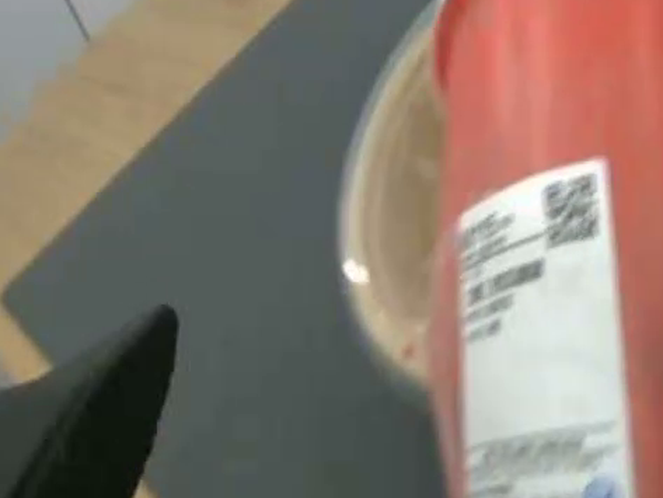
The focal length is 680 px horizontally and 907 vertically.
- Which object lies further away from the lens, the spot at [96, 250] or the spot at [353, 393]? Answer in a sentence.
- As for the spot at [96, 250] and the spot at [353, 393], the farther away is the spot at [96, 250].
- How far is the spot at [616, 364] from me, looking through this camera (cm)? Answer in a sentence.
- The estimated depth of the spot at [616, 364] from the camera is 12.8 centimeters.
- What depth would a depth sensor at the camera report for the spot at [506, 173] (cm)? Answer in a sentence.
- The camera's distance to the spot at [506, 173] comes out to 15.2 centimeters.
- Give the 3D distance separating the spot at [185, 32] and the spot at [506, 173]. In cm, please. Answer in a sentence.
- Measured in 3D, the distance from the spot at [185, 32] to the spot at [506, 173] is 48.3 centimeters.
